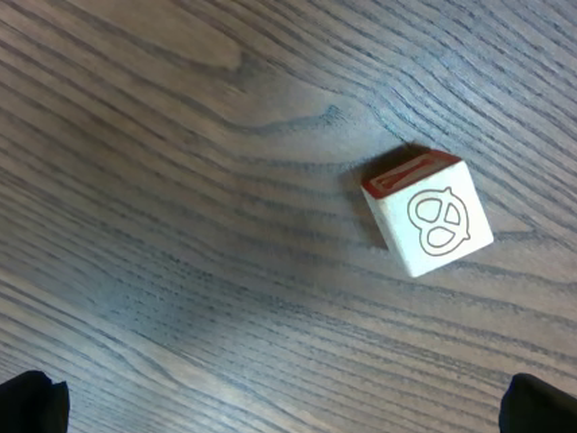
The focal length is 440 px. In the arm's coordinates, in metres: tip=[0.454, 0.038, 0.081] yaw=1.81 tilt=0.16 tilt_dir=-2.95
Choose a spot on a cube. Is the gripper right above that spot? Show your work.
Cube: pixel (421, 196)
Going straight down, the gripper lands at: (264, 265)
Error right in the image ~ 0.049 m
Error up in the image ~ 0.035 m
Image right, in the arm's axes = (cos(yaw), sin(yaw)) = (cos(1.81), sin(1.81)) = (-0.237, 0.972)
Image up, in the arm's axes = (-sin(yaw), cos(yaw)) = (-0.972, -0.237)
Move = error right * image right + error up * image up = 0.049 * (-0.237, 0.972) + 0.035 * (-0.972, -0.237) = (-0.046, 0.039) m
New position = tip + move = (0.454, 0.038) + (-0.046, 0.039) = (0.408, 0.077) m
Distance to move = sqrt((-0.046)**2 + 0.039**2) = 0.060 m
Lined up (within 0.02 m)? 0.060 >= 0.02, so no
